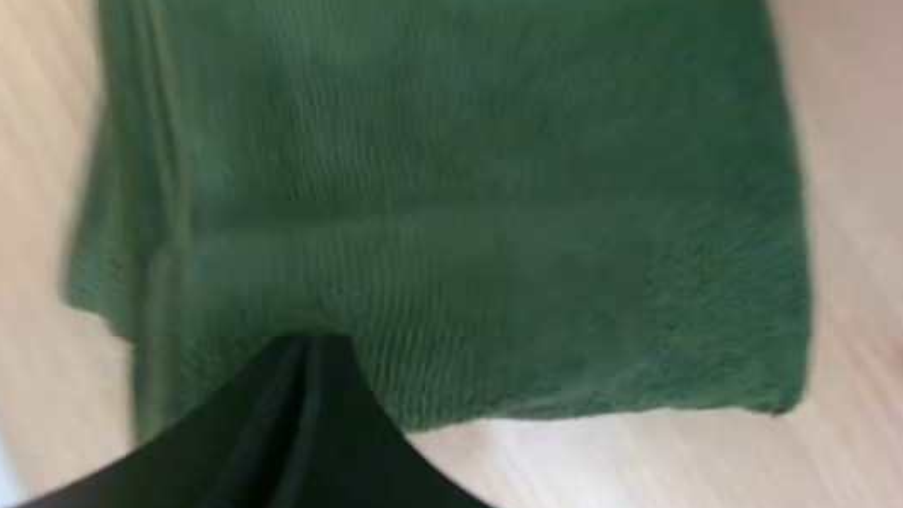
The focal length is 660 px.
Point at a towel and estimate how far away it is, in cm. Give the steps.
Location: (456, 131)
Endpoints: (101, 118), (789, 118)
Apparent size = 789 − 101 = 688 px
Physical size ≈ 20.5 cm
Depth = focal length × physical size / apparent size = 660 × 20.5 / 688 = 19.7 cm
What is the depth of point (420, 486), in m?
0.066
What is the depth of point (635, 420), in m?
0.188
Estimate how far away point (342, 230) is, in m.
0.173
